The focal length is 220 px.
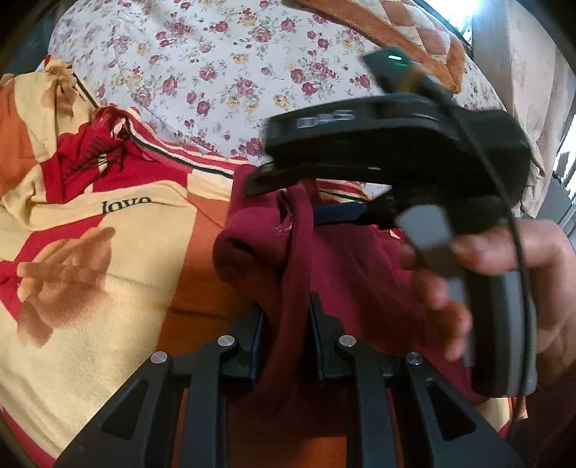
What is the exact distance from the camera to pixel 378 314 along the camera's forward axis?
0.516ft

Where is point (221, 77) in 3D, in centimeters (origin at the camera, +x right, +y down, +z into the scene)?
(-9.6, -23.7, 24.5)

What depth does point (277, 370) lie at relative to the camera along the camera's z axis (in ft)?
0.269

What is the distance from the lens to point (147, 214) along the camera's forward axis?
173 mm

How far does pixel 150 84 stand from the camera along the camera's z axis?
215mm

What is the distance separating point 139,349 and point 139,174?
20.7 centimetres

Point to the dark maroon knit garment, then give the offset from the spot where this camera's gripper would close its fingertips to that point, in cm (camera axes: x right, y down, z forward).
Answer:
(324, 259), offset (2.9, -2.0, 4.3)

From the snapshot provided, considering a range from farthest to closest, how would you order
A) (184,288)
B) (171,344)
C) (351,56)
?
(351,56) > (184,288) > (171,344)

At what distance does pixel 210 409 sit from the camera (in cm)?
4.4

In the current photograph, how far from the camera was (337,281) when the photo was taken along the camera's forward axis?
0.163 metres

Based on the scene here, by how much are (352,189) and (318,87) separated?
0.169 meters

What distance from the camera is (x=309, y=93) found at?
0.274 meters

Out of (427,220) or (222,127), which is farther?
(222,127)

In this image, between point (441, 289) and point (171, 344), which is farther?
point (171, 344)

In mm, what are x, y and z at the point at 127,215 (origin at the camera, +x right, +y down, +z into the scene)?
(-143, -24, 159)

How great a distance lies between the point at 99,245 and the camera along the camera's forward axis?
0.405 ft

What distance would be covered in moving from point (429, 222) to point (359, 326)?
0.303 ft

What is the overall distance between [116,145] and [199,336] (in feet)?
0.859
